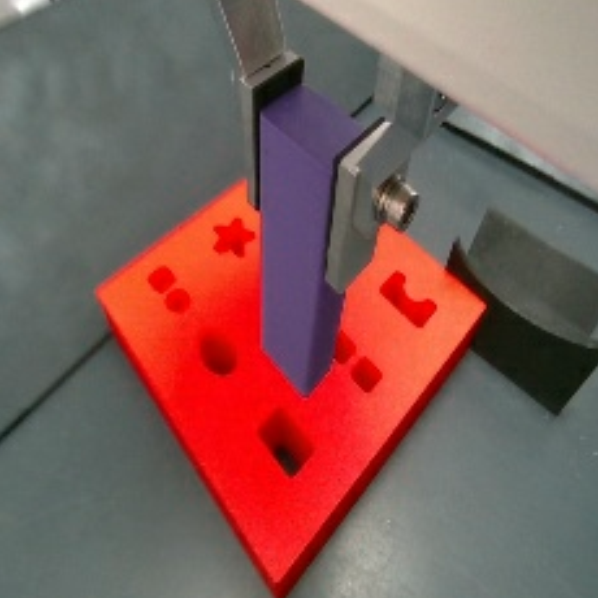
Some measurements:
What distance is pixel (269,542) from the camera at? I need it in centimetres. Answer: 24.2
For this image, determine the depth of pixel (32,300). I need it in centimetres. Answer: 33.2
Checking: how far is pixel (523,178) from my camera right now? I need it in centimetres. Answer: 50.0
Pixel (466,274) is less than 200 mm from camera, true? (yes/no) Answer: no
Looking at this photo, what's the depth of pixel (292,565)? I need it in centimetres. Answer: 23.9
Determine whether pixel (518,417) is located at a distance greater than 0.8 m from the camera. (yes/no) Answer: no
